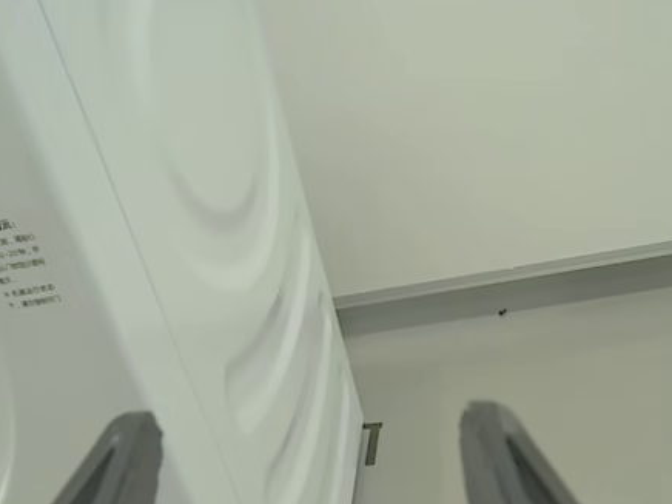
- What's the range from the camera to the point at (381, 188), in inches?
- Approximately 42.9 inches.
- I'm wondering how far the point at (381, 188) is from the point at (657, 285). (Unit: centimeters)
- My estimate is 45.8 centimeters.
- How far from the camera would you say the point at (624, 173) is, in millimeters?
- It's about 1064 millimeters away.
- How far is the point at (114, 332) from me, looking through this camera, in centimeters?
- It's 39.7 centimeters away.
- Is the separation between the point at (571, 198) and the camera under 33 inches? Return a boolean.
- False
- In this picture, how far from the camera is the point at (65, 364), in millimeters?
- It's roughly 406 millimeters from the lens.
